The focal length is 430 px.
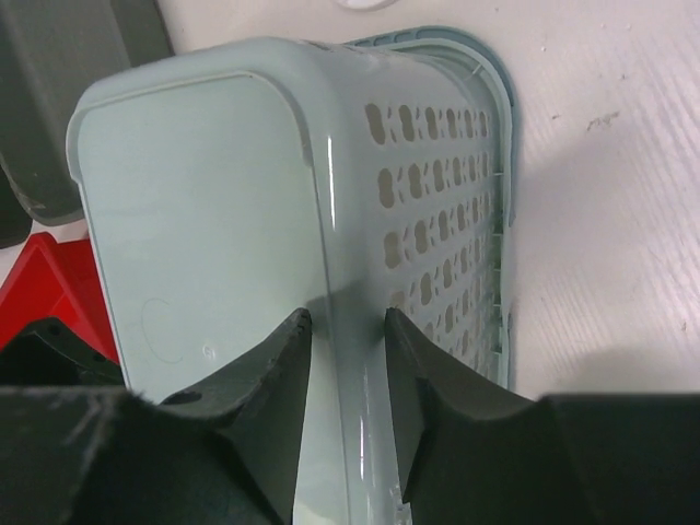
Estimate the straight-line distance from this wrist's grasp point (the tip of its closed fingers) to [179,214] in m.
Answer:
0.07

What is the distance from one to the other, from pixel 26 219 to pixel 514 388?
2.096 ft

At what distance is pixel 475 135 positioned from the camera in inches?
9.20

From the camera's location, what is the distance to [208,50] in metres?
0.13

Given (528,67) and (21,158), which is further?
(21,158)

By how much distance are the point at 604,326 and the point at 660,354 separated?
0.03 metres

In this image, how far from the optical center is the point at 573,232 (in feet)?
0.83

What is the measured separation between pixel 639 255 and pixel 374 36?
0.21 metres

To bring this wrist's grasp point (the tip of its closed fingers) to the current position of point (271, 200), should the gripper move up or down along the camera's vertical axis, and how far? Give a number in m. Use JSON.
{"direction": "up", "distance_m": 0.038}

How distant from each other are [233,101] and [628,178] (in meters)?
0.21

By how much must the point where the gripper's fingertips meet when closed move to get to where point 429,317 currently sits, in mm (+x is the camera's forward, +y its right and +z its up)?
(31, 34, -4)

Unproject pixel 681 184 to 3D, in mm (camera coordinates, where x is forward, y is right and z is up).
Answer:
(222, 174, 43)

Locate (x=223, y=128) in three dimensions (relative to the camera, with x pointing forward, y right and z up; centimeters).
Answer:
(13.4, -4.1, 4.3)

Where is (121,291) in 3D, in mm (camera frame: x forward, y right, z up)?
(180, -98, -11)

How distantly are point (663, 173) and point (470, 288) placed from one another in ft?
0.39

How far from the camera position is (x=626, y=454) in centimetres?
3.1

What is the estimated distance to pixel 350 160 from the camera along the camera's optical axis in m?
0.12

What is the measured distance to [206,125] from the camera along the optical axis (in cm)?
13.7

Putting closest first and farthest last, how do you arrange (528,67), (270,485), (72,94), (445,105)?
(270,485) < (445,105) < (528,67) < (72,94)

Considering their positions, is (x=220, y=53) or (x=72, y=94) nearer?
(x=220, y=53)

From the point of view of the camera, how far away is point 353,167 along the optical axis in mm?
124

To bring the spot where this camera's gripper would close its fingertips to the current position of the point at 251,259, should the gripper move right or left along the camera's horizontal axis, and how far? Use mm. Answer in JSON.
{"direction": "left", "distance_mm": 33}

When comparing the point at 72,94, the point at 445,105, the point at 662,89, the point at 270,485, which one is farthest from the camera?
the point at 72,94

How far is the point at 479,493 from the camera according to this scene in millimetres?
51

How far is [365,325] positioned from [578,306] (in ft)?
0.61

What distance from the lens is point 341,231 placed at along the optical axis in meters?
0.13

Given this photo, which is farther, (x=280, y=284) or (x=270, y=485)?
(x=280, y=284)
